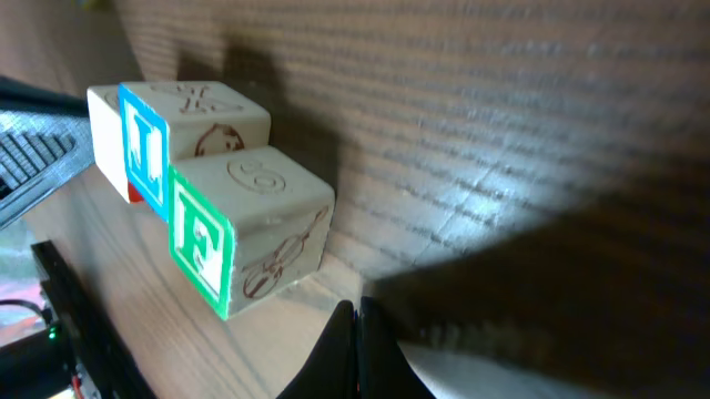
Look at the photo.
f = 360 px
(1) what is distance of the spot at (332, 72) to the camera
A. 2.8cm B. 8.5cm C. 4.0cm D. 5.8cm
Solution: B
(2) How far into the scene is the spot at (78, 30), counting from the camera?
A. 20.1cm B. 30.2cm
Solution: A
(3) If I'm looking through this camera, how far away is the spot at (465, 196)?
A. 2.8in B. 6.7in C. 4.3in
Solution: A
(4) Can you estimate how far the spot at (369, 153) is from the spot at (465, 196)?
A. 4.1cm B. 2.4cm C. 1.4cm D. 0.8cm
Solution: B
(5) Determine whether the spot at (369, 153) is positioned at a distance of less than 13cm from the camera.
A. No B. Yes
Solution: B
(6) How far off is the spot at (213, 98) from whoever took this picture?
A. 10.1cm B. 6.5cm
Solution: A
